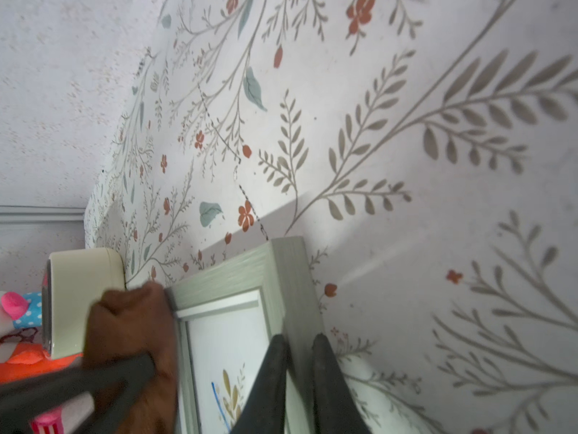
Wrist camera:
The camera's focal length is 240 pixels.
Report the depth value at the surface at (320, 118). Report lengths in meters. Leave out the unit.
0.110

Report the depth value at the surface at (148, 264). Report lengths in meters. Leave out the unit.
0.276

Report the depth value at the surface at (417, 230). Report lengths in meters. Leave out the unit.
0.081

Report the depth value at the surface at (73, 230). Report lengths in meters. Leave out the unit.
0.652

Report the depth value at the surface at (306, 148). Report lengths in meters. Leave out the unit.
0.116

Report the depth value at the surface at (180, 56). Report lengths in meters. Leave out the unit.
0.219

